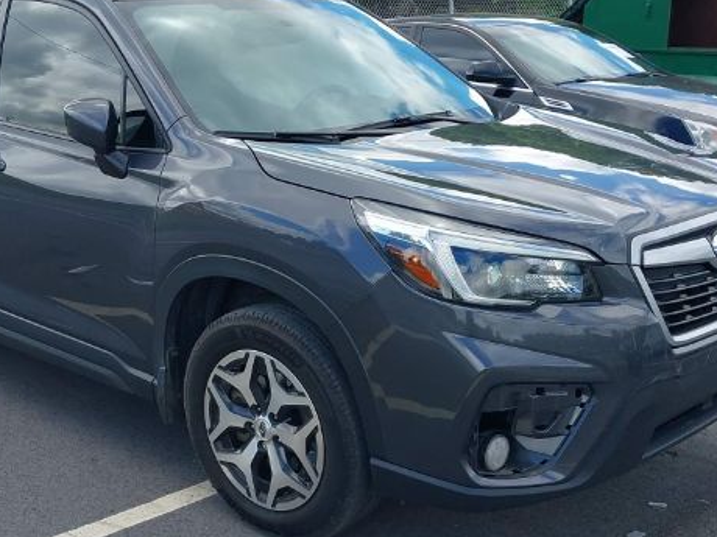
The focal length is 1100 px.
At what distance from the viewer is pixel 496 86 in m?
7.05

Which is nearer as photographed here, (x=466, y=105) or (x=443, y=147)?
(x=443, y=147)

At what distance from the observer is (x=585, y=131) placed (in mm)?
4635

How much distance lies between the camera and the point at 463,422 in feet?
9.98

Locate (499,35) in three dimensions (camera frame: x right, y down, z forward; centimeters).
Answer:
(111, -185, 879)

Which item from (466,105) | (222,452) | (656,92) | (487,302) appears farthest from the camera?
(656,92)

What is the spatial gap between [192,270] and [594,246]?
50.7 inches

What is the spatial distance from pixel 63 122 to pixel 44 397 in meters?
1.37

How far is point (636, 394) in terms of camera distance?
312 cm

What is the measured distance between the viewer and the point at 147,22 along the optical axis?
4.07m

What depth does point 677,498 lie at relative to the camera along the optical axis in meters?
4.01

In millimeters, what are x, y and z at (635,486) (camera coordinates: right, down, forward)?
(1006, 796, 4105)

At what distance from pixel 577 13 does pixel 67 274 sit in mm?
10202

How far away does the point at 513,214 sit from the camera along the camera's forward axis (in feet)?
10.5

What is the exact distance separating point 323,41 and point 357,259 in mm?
1588

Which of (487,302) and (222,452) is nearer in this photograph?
(487,302)

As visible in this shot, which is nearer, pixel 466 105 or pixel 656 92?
pixel 466 105

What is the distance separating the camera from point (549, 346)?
9.96 feet

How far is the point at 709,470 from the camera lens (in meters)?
4.24

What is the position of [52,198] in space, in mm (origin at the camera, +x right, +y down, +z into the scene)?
(-1158, -265, 4110)

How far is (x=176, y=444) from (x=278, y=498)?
0.97 meters

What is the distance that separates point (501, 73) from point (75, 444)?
3622 millimetres

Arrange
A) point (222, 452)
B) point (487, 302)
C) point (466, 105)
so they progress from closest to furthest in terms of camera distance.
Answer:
point (487, 302) < point (222, 452) < point (466, 105)
